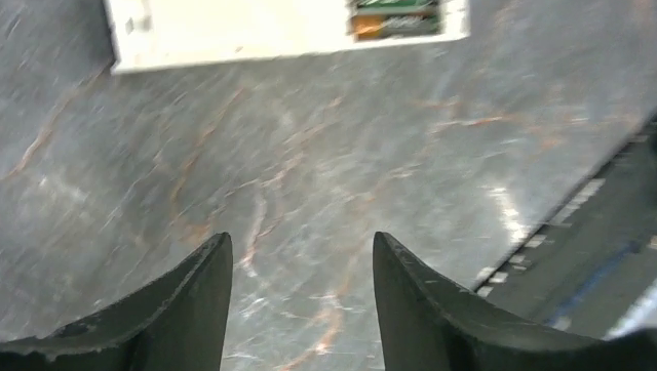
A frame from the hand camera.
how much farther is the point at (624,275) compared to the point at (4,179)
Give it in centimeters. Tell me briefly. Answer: About 15.7 cm further away.
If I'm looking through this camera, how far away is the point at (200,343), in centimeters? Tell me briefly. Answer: Maybe 10.1 cm.
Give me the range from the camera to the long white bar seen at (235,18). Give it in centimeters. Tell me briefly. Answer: 16.1 cm or so.
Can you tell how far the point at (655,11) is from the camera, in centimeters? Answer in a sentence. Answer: It's about 28.4 cm away.
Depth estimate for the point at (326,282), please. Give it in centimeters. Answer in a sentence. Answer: Its depth is about 22.4 cm.
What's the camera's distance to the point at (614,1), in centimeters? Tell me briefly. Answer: 26.8 cm.
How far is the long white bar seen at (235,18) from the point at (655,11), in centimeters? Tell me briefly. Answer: Straight line: 27.1 cm.
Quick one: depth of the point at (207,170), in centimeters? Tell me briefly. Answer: About 19.0 cm.
